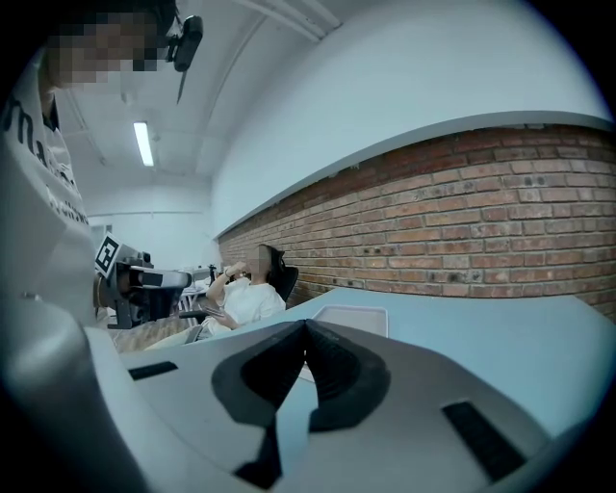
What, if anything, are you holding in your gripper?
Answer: Nothing that I can see
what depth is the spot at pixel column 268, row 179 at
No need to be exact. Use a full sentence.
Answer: The image puts the spot at pixel column 268, row 179 at a depth of 113 centimeters.
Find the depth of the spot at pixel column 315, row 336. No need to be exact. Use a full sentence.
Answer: The estimated depth of the spot at pixel column 315, row 336 from the camera is 10 centimeters.
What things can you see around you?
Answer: A light blue table, a pale tray, a brick wall, people, a ceiling light and some dark equipment
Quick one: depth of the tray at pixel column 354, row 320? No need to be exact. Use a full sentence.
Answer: The z-distance from the camera to the tray at pixel column 354, row 320 is 43 centimeters.
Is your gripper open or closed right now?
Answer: Closed, with the fingertips together
